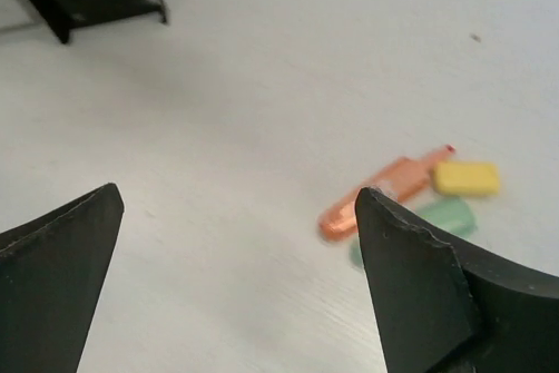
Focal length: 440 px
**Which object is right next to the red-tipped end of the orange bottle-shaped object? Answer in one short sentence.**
The yellow block is next to the red-tipped end.

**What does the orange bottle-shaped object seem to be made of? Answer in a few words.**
Smooth plastic

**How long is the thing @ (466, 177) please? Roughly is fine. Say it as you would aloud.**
forty-four millimetres

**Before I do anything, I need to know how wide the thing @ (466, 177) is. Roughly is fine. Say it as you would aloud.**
twenty-four millimetres

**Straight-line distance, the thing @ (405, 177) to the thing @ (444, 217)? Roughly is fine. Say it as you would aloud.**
thirty-seven millimetres

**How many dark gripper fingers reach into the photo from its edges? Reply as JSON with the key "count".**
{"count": 2}

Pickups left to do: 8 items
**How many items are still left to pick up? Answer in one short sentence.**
There are 8 items left to pick up.

